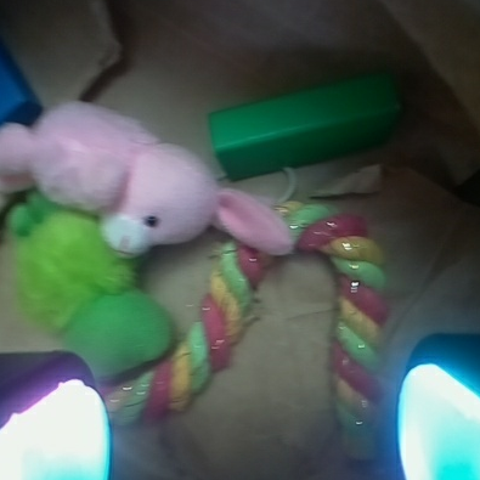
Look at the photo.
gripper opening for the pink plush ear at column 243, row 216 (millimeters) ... 13
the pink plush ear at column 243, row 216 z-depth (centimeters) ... 12.8
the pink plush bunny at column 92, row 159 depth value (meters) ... 0.115
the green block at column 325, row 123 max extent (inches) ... 2.3
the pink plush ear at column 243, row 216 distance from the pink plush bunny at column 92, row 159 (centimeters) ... 4.8
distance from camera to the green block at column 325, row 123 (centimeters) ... 12.2
